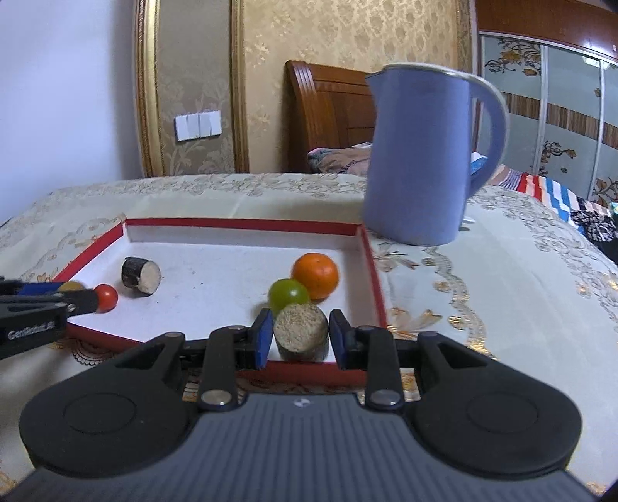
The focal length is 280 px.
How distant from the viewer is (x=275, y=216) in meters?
0.438

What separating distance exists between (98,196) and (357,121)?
3.982 feet

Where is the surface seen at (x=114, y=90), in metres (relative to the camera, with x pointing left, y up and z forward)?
(0.663, 0.546, 0.758)

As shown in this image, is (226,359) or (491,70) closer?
(226,359)

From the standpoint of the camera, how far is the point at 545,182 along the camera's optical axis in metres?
1.472

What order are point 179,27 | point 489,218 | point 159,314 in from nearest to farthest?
point 159,314 < point 489,218 < point 179,27

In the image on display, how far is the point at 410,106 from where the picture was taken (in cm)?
30.3

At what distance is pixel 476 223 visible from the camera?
418 millimetres

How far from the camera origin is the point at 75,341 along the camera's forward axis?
0.199 metres

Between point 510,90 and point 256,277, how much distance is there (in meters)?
3.686

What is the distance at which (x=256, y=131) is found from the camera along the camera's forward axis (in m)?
1.142

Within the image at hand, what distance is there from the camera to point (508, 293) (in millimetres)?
261

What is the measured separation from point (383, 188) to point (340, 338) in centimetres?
29.9

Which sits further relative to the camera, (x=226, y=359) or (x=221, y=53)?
(x=221, y=53)

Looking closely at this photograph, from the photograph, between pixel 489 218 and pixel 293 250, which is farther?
pixel 489 218

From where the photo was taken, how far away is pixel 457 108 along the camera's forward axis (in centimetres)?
29.1

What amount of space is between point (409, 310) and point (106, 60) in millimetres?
1147

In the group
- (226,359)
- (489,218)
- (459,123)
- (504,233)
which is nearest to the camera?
(226,359)

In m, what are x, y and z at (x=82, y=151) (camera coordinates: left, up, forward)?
(0.774, 0.328, 0.764)

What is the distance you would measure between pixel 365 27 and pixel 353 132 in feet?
2.305

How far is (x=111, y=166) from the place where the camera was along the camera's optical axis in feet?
2.842

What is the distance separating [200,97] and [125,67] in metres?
0.322

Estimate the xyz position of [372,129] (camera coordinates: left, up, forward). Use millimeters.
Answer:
(-385, 621, 1435)
